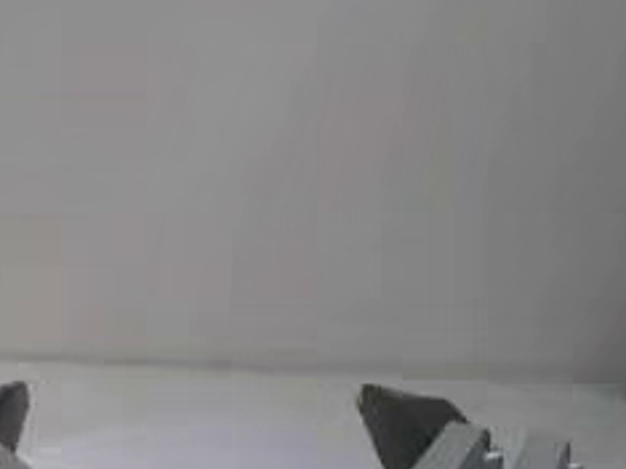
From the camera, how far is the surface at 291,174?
That's 0.64 m.
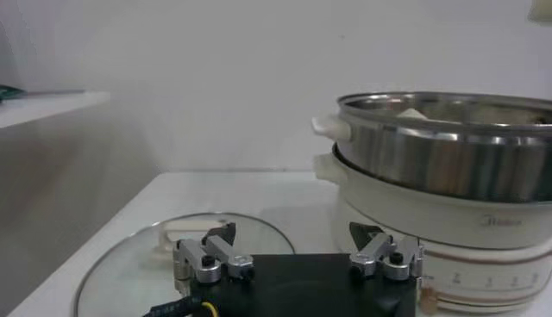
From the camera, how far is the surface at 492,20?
That's 0.62 m.
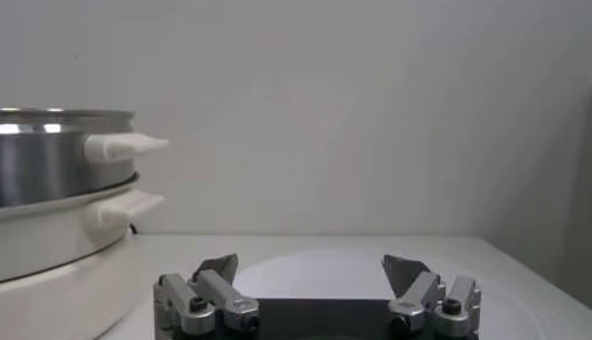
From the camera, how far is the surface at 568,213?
That's 0.71 m.
